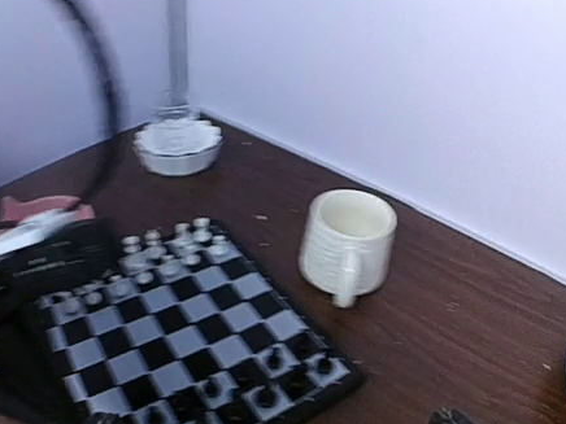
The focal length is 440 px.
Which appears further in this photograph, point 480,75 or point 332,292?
point 480,75

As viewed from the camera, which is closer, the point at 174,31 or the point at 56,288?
the point at 56,288

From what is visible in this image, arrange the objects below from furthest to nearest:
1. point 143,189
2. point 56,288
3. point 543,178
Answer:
point 143,189 > point 543,178 > point 56,288

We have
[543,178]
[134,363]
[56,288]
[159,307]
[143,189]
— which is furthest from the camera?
[143,189]

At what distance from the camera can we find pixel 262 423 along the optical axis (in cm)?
34.5

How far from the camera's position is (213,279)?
480mm

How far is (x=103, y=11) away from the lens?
0.693 meters

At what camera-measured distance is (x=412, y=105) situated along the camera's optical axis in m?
0.609

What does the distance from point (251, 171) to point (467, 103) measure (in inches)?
13.65

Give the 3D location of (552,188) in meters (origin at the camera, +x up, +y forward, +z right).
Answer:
(0.030, 0.519, 0.364)

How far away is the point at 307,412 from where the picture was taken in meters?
0.358

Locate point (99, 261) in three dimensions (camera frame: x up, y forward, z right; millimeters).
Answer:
(-21, 172, -76)

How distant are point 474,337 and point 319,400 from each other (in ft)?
0.665

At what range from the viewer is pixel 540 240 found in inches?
21.95

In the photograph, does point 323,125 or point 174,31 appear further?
point 174,31

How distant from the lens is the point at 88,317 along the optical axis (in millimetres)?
417

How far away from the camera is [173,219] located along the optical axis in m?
0.584

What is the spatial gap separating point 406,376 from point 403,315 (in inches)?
3.26

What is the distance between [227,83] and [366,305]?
533 millimetres

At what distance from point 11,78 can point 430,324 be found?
71.7 centimetres

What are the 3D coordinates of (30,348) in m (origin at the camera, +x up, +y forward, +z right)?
(-0.073, 0.201, -0.134)

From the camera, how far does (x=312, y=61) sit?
68.5cm

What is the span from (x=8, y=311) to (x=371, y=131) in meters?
0.585
